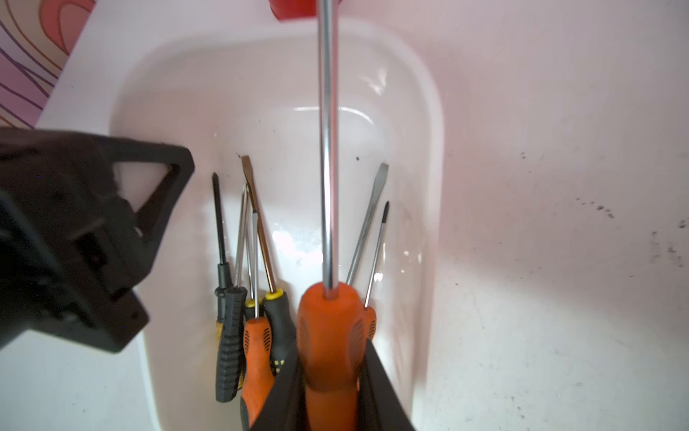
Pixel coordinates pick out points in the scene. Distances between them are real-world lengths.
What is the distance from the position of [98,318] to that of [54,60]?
53.7 cm

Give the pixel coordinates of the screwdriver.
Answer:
(327,313)

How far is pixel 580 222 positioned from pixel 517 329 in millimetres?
89

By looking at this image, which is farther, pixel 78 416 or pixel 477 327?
pixel 78 416

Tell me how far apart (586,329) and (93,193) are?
11.61 inches

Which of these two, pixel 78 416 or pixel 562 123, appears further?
pixel 78 416

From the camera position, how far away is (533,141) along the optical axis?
7.76 inches

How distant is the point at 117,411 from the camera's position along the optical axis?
0.759 ft

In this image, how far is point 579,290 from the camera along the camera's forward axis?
17.4cm

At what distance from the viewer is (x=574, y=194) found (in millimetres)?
185

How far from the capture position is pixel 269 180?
0.214 metres

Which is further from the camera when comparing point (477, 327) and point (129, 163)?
point (477, 327)

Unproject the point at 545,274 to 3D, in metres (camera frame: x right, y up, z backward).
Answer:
(0.157, -0.042, -0.180)

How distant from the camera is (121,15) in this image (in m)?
0.328

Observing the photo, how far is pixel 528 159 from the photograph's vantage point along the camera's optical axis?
0.196 m

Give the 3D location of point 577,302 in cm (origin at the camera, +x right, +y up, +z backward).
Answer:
(17.4, -5.8, -17.3)

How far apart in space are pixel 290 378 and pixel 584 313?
0.716 feet

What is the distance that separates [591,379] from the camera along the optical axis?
0.539ft
